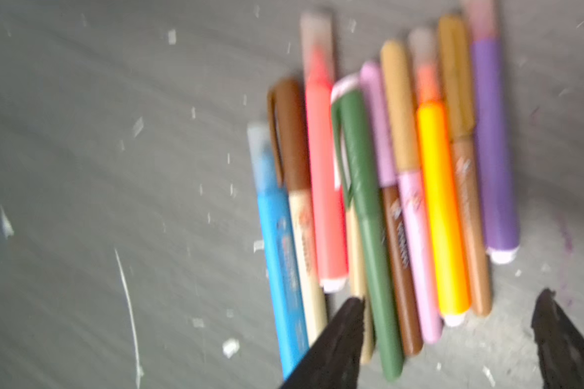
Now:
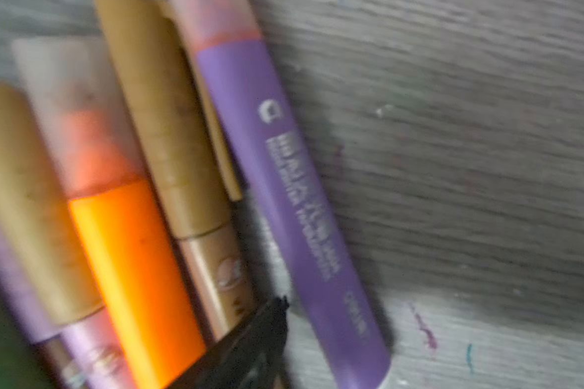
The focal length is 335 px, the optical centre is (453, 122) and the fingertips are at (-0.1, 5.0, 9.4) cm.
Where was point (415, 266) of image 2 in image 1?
[568, 189]
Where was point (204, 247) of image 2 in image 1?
[459, 148]
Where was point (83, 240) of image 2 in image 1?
[420, 128]
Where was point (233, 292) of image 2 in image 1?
[469, 176]
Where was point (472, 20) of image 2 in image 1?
out of view
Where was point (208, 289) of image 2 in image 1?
[459, 172]
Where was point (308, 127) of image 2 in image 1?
[518, 96]
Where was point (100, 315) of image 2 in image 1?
[418, 173]
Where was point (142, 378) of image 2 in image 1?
[432, 216]
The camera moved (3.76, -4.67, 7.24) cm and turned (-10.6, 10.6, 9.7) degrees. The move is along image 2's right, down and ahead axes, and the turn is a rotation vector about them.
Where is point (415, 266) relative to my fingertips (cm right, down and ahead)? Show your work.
Match in image 1: (568, 189)
Lens distortion: small
Without the rotation = (568, 189) rotated by (10.6, -10.6, -9.7) degrees = (505, 111)
Disparity in y = 111 - 266 = -155 px
Pixels from centre = 111 - 122 = -11 px
Depth = (focal length * move down - pixels from centre * move ahead) / disparity = (335 * (-4.67) - (-11) * 7.24) / (-155) = (-1564.45 - (-79.64)) / (-155) = -1484.81 / (-155) = 9.6 cm
Right of the camera ~ -1.1 cm
Down from the camera ~ 3.8 cm
Offset = (right, down, depth) - fingertips = (-1.1, 3.8, 9.6) - (-0.1, 5.0, 9.4) = (-1.0, -1.2, 0.2) cm
Between the fingers? maybe
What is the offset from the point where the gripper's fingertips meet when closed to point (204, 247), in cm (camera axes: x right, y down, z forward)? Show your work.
Match in image 1: (459, 148)
Lens distortion: small
Without the rotation = (459, 148) rotated by (10.6, -10.6, -9.7) degrees = (396, 90)
Disparity in x = 396 - 204 = 192 px
Pixels from centre = 396 - 453 = -57 px
Depth = (focal length * move right - pixels from centre * move ahead) / disparity = (335 * 3.76 - (-57) * 7.24) / 192 = (1259.6 - (-412.68)) / 192 = 1672.28 / 192 = 8.7 cm
Right of the camera ~ -6.4 cm
Down from the camera ~ 3.1 cm
Offset = (right, down, depth) - fingertips = (-6.4, 3.1, 8.7) - (-0.1, 5.0, 9.4) = (-6.3, -1.9, -0.7) cm
Between the fingers? no
